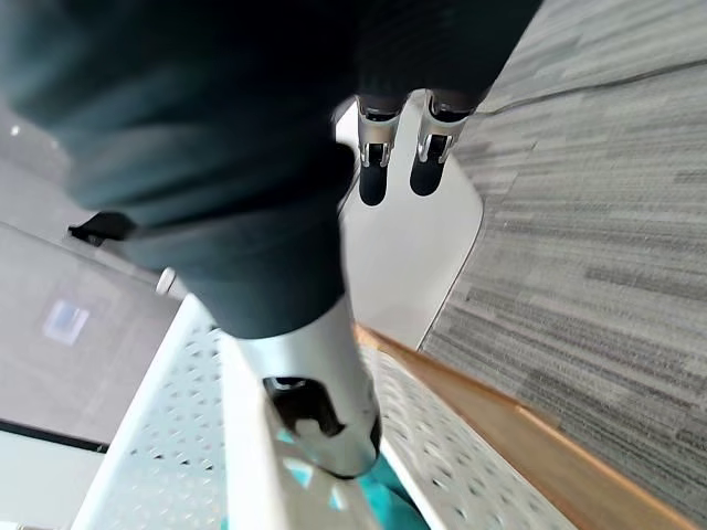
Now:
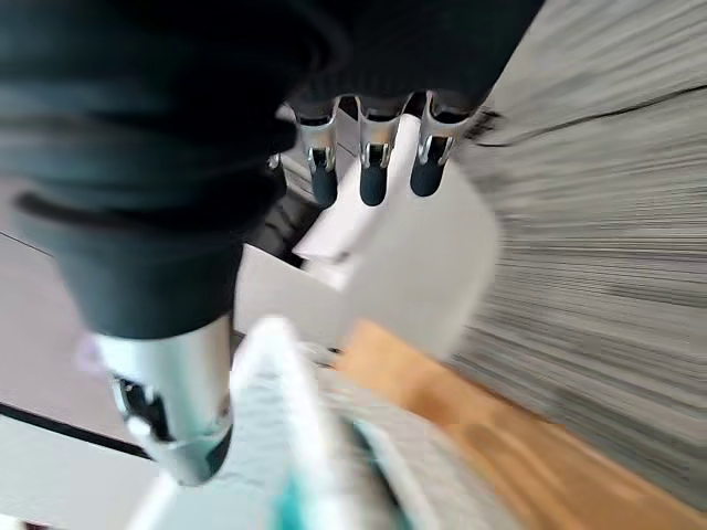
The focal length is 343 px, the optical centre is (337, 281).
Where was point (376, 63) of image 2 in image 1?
on the gripper
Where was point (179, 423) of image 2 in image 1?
moved
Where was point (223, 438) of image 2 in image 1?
on the gripper
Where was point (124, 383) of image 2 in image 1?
on the gripper
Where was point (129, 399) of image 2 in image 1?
on the gripper
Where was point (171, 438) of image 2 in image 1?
on the gripper
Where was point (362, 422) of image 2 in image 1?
hidden
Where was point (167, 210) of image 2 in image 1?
on the gripper
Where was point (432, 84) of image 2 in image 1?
on the gripper
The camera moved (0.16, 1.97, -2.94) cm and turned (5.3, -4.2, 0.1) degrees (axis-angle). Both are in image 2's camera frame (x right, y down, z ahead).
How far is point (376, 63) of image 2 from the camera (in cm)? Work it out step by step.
Match in image 1: it moves with the camera, so can't triangulate
Depth: about 6.7 cm
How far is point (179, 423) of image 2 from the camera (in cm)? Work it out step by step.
Match in image 1: it moved, so can't triangulate
Depth: about 7.2 cm
